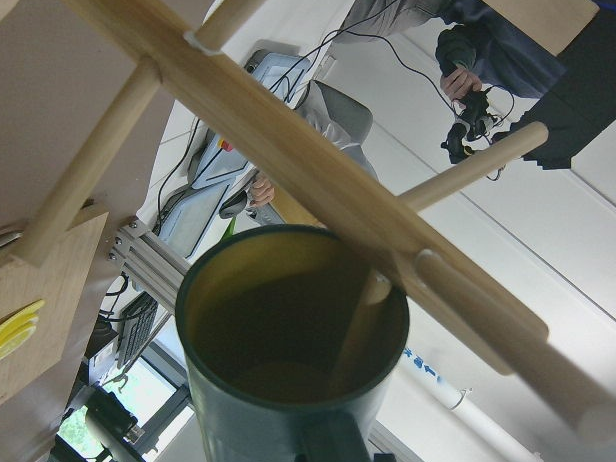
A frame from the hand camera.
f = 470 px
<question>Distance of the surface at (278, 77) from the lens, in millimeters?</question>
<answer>about 872 millimeters</answer>
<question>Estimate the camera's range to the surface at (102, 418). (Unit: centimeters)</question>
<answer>about 106.6 centimeters</answer>
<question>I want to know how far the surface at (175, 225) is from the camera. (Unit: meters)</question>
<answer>about 0.977 meters</answer>
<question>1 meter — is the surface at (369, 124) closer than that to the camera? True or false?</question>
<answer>false</answer>
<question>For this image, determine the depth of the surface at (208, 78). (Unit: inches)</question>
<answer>about 6.5 inches</answer>
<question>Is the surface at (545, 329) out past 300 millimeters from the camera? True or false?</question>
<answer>false</answer>
